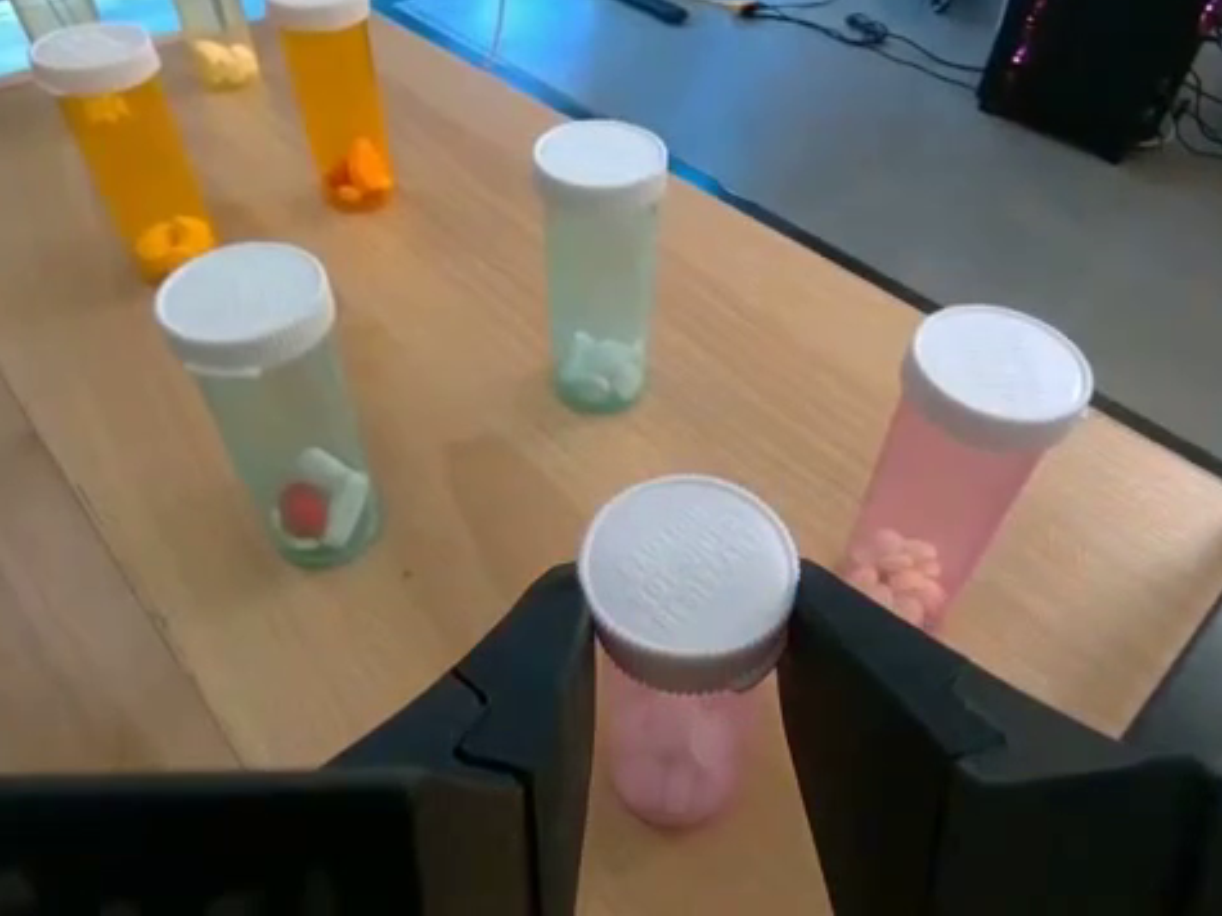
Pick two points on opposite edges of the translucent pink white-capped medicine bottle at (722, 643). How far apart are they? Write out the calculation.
Real size ≈ 2.0 cm
Opposite edges: (611, 661), (784, 634)
Size in the image = √((784 − 611)² + (661 − 634)²) = 175 px
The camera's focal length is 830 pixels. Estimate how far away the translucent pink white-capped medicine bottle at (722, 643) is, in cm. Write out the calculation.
Distance = focal length × real size / size in the image = 830 × 2.0 / 175 = 9.5 cm
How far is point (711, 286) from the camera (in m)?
0.241
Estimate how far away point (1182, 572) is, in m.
0.177
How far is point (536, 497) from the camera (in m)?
0.187
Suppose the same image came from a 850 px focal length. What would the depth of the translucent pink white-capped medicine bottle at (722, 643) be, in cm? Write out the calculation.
Distance = focal length × real size / size in the image = 850 × 2.0 / 175 = 9.7 cm
